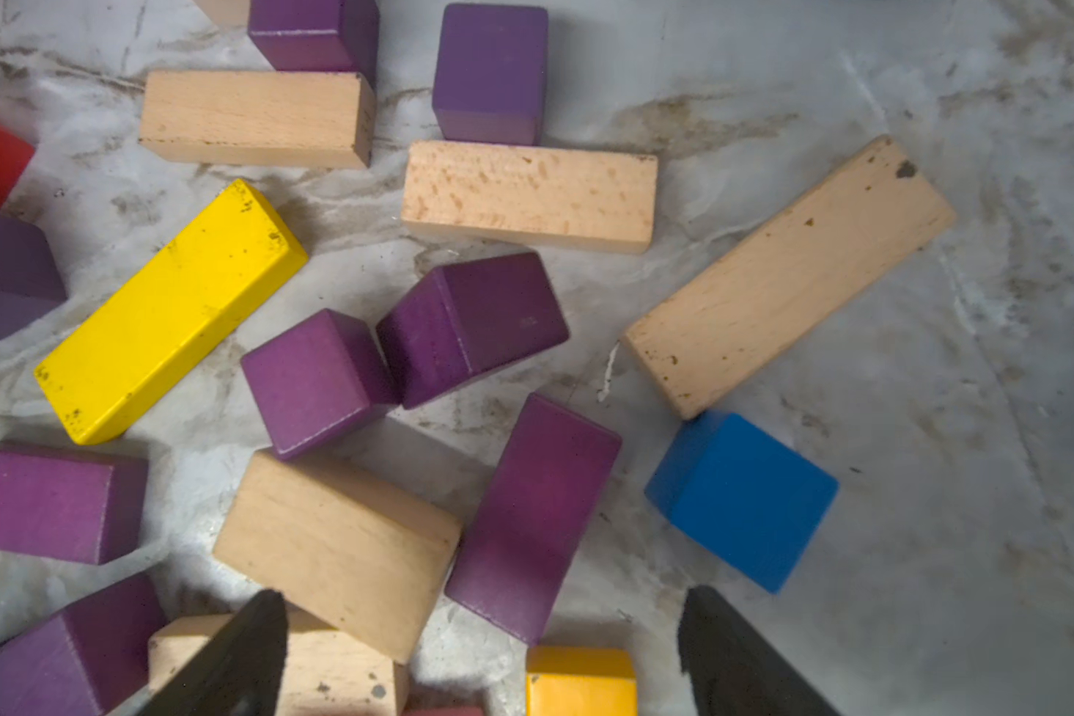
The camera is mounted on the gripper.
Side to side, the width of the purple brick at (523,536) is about 2.8 centimetres.
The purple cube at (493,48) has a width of 3.0 centimetres.
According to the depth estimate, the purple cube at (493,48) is 13.4 centimetres from the camera.
